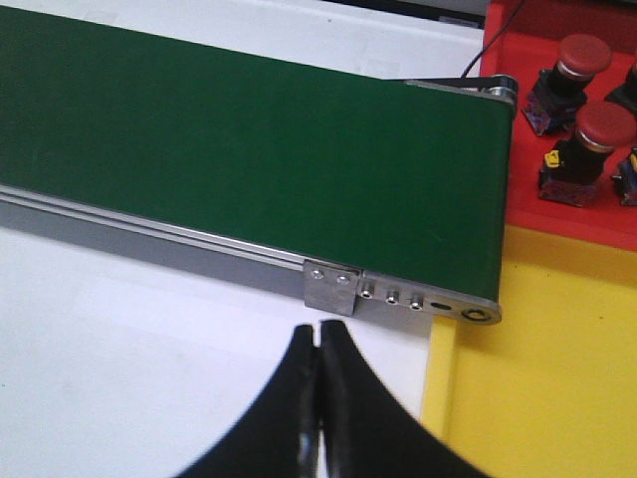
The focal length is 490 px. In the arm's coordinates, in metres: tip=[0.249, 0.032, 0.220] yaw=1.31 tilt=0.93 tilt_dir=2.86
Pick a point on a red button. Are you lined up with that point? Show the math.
Red button: at (584, 54)
Going straight down, the gripper lands at: (319, 471)
Gap right in the picture ≈ 0.194 m
Gap up in the picture ≈ 0.260 m
Picture right, in the arm's axes = (cos(yaw), sin(yaw)) = (cos(1.31), sin(1.31)) = (0.258, 0.966)
Picture up, in the arm's axes = (-sin(yaw), cos(yaw)) = (-0.966, 0.258)
Move = gap right × picture right + gap up × picture up = 0.194 × (0.258, 0.966) + 0.260 × (-0.966, 0.258) = (-0.201, 0.254) m
Goal = tip + move = (0.249, 0.032) + (-0.201, 0.254) = (0.048, 0.286) m
Length of the move = √((-0.201)² + 0.254²) = 0.324 m
Lined up (within 0.02 m)? 0.324 ≥ 0.02, so no
